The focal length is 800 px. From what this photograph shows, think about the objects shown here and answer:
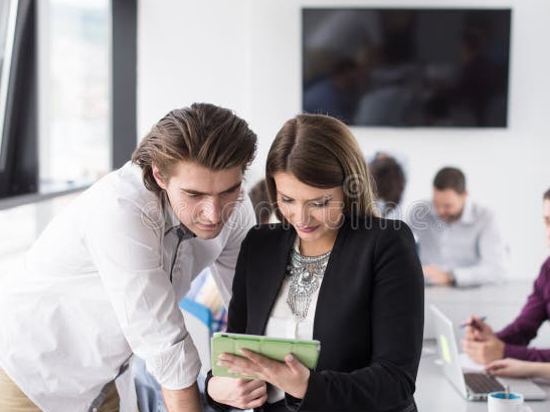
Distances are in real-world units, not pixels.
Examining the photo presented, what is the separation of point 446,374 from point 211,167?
1.18 metres

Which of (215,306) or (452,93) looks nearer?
(215,306)

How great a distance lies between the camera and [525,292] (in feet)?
11.6

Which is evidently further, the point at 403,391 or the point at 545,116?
the point at 545,116

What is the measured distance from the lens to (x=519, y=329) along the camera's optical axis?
9.43ft

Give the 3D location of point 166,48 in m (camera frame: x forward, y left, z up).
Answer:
(5.63, 0.76, 1.10)

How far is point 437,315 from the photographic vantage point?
2507 mm

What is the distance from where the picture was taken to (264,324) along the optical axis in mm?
1744

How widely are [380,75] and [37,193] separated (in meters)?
2.52

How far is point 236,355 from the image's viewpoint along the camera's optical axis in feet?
5.04

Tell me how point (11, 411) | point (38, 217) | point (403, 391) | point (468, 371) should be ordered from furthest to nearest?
point (38, 217) → point (468, 371) → point (11, 411) → point (403, 391)

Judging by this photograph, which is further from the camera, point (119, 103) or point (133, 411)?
point (119, 103)

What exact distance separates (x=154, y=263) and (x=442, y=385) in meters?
1.10

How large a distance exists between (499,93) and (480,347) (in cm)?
326

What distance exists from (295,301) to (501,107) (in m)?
4.07

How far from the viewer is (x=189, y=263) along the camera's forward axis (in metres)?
1.93

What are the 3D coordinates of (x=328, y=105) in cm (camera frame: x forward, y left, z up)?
(554, -37, 70)

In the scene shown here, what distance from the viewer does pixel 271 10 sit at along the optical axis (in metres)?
5.53

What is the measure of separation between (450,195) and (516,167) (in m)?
1.47

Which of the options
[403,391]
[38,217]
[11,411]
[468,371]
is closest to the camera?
[403,391]

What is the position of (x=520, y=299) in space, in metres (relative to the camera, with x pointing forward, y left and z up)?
(3.39, -1.04, -0.40)

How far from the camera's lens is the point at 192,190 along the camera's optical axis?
165 cm

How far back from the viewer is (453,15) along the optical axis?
5.38 m
